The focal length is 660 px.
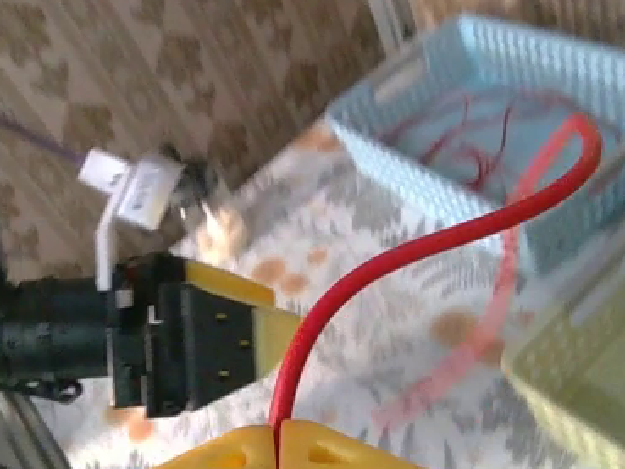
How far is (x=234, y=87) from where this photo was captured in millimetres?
856

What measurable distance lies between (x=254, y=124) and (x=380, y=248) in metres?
0.316

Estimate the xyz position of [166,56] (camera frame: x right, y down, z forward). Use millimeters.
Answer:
(-176, -215, 780)

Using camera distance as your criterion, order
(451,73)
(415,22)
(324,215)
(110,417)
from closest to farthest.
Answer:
(110,417) < (324,215) < (451,73) < (415,22)

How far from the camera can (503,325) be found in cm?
55.9

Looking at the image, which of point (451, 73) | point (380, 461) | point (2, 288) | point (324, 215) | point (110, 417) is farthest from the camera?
point (451, 73)

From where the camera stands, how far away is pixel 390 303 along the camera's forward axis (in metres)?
0.617

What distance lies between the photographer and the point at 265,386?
0.603 metres

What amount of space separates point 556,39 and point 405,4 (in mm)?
340

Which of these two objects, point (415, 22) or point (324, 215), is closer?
point (324, 215)

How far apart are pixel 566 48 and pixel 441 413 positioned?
378 mm

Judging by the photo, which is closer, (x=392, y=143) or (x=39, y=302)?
(x=39, y=302)

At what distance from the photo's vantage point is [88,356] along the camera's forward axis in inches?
13.22

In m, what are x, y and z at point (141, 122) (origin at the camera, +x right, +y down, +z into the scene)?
(-0.208, -0.136, 0.789)

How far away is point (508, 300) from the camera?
575 millimetres

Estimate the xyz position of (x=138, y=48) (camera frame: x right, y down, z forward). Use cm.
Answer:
(-20.4, -21.8, 75.3)

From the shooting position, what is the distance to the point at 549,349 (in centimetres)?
46.3

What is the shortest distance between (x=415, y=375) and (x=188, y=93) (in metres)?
0.459

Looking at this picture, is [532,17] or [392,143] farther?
[532,17]

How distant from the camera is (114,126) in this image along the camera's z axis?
76.8 cm

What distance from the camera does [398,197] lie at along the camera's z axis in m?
0.711

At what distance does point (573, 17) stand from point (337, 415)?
53.9 cm

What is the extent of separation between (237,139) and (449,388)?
0.480 metres
